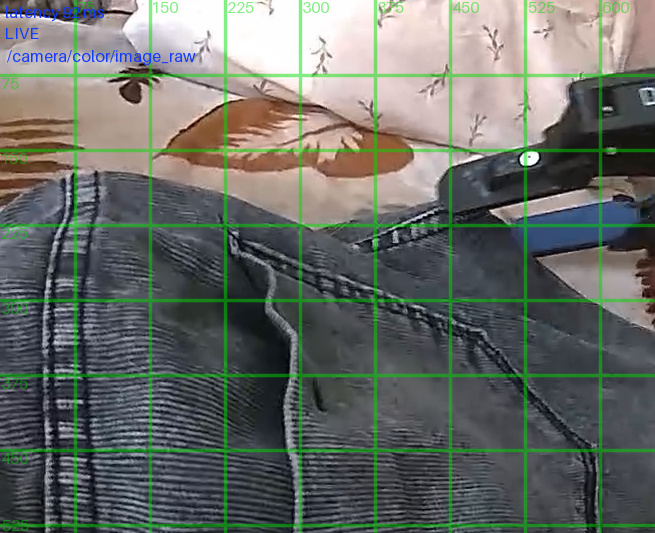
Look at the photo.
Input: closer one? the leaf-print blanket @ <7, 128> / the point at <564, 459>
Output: The point at <564, 459>.
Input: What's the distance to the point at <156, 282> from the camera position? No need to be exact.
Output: ~0.14 meters.
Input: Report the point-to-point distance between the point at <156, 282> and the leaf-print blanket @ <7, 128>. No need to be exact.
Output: ~0.21 meters.
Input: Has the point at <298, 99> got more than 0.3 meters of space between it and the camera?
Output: Yes.
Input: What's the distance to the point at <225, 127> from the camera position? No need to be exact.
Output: ~0.35 meters.
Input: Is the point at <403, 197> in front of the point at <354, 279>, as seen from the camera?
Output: No.
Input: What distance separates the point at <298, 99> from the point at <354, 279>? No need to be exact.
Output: ~0.23 meters.
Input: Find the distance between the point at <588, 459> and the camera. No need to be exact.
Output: ~0.18 meters.
